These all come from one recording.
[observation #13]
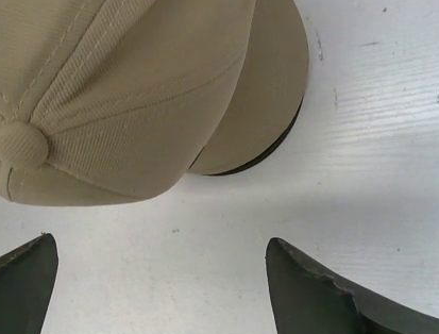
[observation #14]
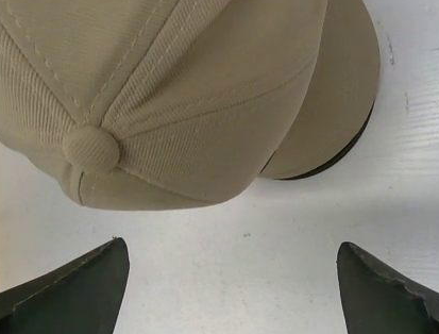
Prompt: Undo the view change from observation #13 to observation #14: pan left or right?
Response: right

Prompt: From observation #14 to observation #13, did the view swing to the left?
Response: no

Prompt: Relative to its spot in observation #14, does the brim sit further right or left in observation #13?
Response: left

